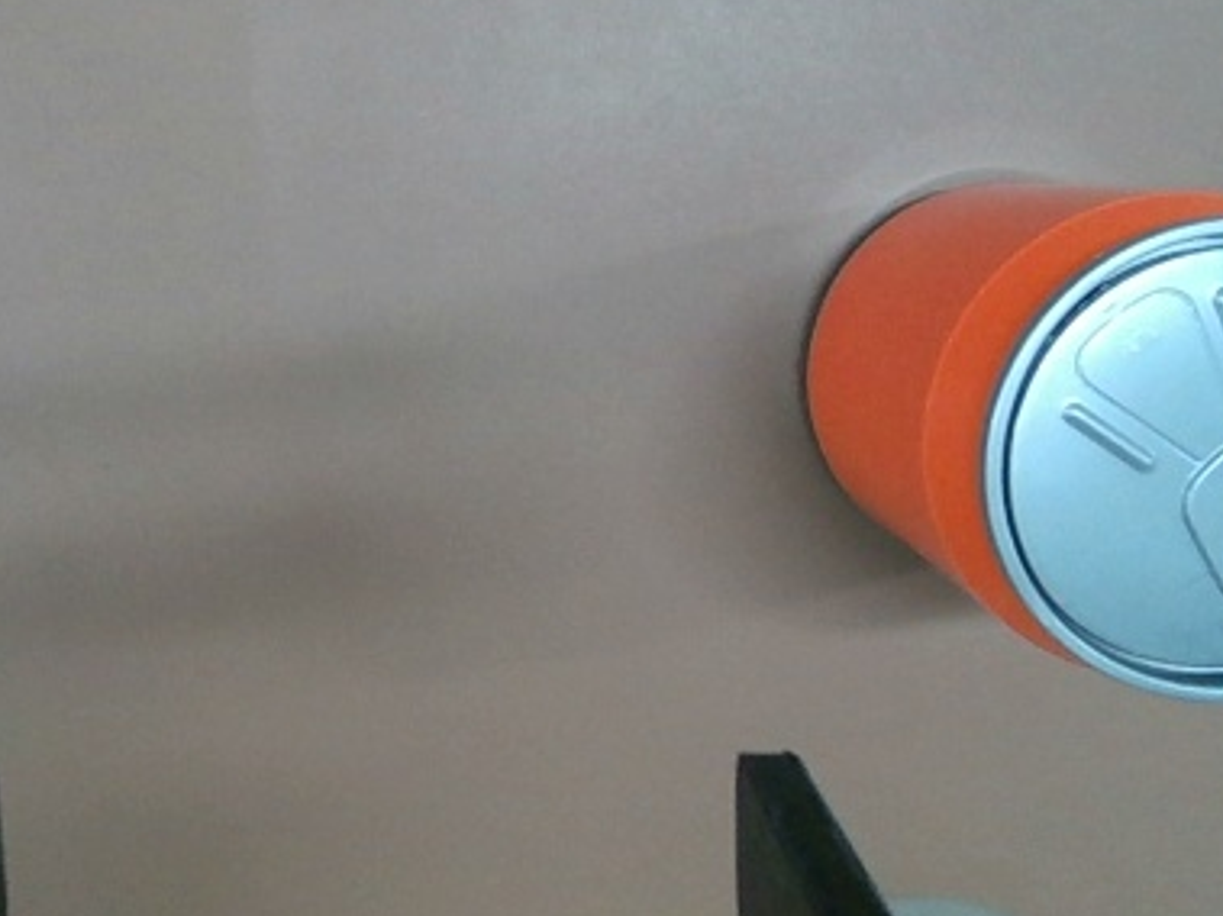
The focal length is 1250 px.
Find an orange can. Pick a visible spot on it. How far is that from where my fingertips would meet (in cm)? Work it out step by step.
Where the fingertips would meet: pixel (371, 775), depth ≈ 16.4 cm
Orange can: pixel (1166, 420), depth ≈ 41.5 cm
Forward = object depth − fingertip depth = 41.5 − 16.4 = 25.1 cm
Right of the fingertips ≈ 24.9 cm
Down from the fingertips ≈ -2.6 cm
Total distance = √(forward² + right² + down²) = √(25.1² + 24.9² + (-2.6)²) = 35.5 cm
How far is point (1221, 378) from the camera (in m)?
0.412
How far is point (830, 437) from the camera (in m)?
0.580
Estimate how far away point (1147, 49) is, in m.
0.588
